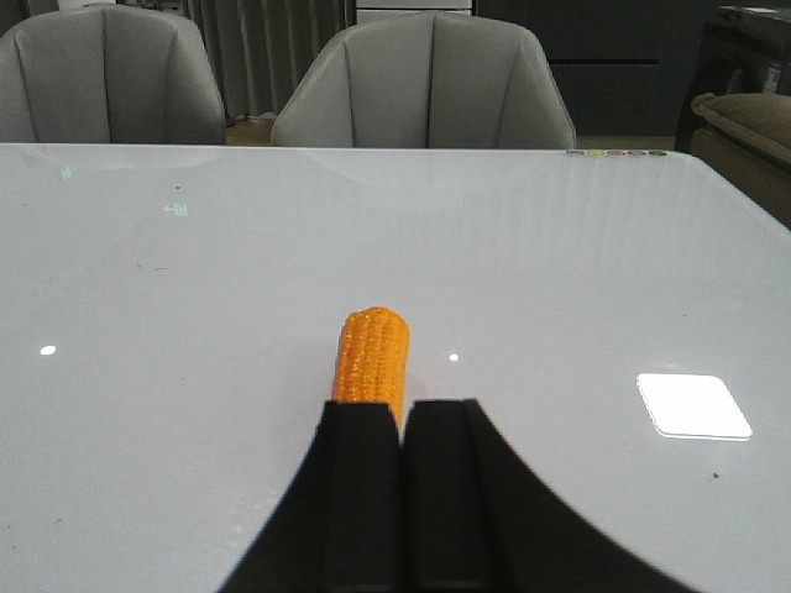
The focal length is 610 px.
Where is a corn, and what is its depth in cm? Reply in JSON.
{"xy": [371, 357], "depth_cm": 35.9}
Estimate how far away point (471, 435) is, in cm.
10.0
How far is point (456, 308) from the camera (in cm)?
48.8
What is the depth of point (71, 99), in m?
1.152
